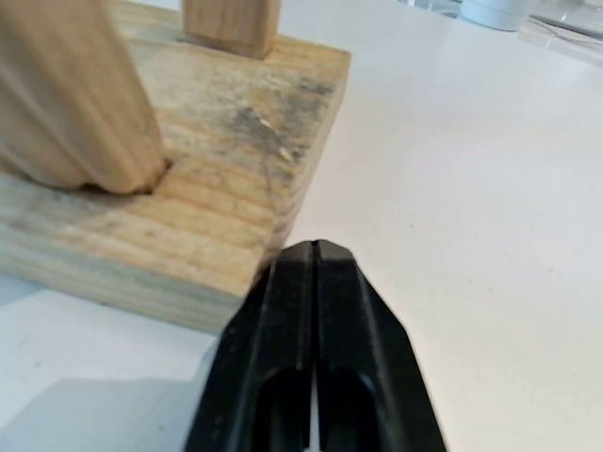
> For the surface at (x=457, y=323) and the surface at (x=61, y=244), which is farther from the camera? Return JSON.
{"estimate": "surface at (x=457, y=323)"}
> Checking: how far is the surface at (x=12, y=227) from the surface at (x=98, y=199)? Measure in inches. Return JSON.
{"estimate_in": 0.7}
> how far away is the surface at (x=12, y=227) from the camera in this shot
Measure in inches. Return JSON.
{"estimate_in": 2.5}
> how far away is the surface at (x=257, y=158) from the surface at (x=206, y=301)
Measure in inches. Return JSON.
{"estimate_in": 1.8}
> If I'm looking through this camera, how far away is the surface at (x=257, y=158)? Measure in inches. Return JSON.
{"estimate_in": 3.4}
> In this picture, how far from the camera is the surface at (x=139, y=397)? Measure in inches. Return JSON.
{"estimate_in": 2.6}
